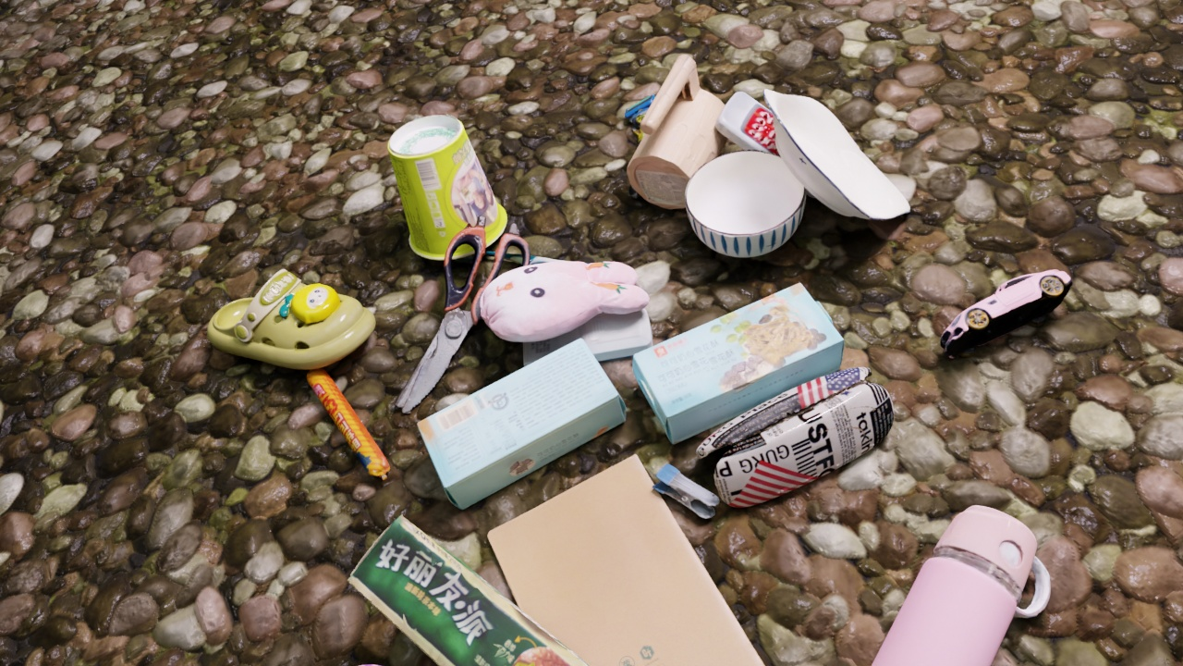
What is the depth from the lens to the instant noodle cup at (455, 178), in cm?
89.8
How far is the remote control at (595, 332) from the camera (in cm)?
81.8
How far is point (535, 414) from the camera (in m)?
0.73
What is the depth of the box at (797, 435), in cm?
71.2
